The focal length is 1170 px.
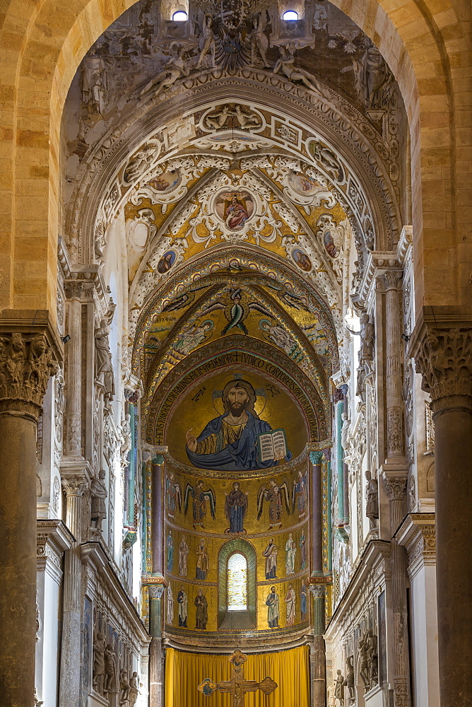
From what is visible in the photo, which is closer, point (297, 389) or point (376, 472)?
point (376, 472)

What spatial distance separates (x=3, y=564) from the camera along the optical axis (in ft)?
33.7

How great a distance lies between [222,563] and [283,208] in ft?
42.7

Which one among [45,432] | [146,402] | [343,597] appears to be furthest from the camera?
[146,402]

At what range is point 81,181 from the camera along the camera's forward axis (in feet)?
69.9

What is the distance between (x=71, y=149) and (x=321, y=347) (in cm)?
1210

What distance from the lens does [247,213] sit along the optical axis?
27.8 meters

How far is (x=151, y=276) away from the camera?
28016mm

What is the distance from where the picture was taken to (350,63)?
21391mm

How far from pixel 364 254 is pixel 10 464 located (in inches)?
497

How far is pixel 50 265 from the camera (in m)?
11.4

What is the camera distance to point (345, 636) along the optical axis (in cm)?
2694

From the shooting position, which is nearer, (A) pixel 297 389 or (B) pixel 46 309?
(B) pixel 46 309

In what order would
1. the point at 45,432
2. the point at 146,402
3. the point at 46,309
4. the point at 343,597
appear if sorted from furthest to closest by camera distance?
the point at 146,402
the point at 343,597
the point at 45,432
the point at 46,309

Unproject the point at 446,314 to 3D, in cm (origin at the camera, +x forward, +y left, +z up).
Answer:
(1103, -197, 36)

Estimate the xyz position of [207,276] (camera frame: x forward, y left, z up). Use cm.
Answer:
(2972, 72, 194)

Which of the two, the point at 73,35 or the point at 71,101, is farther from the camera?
the point at 71,101

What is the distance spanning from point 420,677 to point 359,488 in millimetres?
7640

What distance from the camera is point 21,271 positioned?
11.2 m

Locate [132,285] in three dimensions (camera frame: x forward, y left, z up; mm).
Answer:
(27906, 2459, 1620)

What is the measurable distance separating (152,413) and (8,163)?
22.1 meters

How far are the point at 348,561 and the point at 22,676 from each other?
59.4ft

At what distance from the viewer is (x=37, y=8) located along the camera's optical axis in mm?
11797
